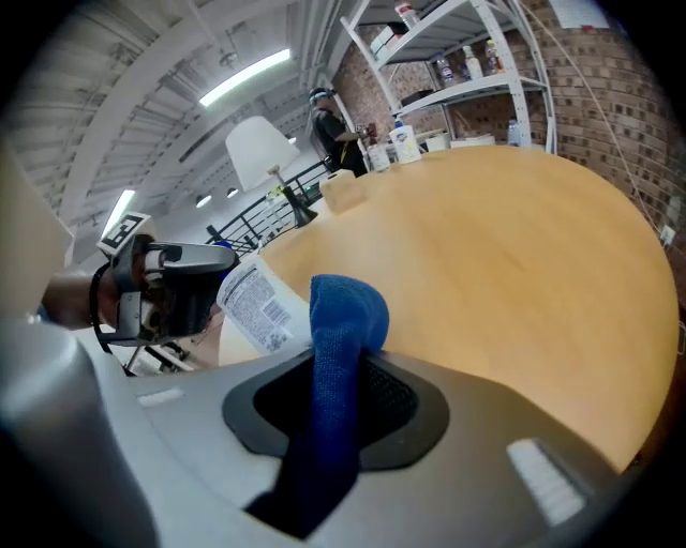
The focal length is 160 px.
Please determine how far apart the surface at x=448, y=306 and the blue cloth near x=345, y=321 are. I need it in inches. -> 3.7
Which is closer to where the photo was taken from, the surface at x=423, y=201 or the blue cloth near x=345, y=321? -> blue cloth near x=345, y=321
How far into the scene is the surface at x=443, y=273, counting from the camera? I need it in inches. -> 5.9
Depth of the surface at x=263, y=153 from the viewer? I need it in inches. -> 14.0
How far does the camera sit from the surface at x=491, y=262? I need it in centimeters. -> 12.7
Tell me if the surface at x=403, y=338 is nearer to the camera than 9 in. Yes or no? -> Yes
